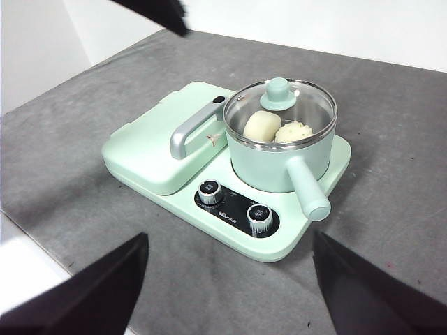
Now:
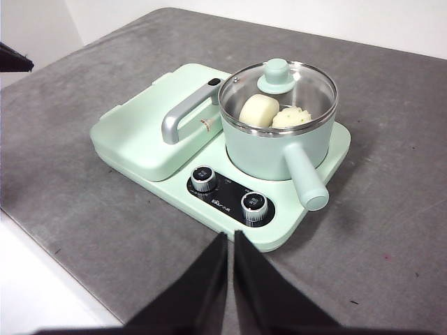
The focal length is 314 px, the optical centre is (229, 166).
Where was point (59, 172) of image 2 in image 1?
[71, 188]
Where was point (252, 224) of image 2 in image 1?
[258, 235]
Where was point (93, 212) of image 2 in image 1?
[105, 226]
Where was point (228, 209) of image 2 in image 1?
[234, 221]
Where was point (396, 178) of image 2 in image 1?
[396, 188]
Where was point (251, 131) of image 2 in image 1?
[255, 146]
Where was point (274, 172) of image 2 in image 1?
[277, 185]
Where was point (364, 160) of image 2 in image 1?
[365, 171]
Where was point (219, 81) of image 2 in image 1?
[224, 98]
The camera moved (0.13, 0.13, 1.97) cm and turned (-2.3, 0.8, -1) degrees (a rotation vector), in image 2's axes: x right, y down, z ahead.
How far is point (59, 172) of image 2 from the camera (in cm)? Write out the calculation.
Match in image 1: (71, 188)
Lens distortion: small
With the camera's turn undone = (71, 188) rotated by (2.3, -0.8, 1) degrees = (66, 173)
Disparity in x = 66 − 59 = 7 px, too small to triangulate
Depth by eye ≈ 56.5 cm
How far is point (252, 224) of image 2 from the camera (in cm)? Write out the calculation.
Match in image 1: (258, 235)
Lens distortion: small
With the camera's turn undone = (258, 235) rotated by (2.3, -0.8, 1) degrees = (252, 222)
Disparity in y = 222 − 224 = -2 px, too small to triangulate
Depth by eye ≈ 38.4 cm
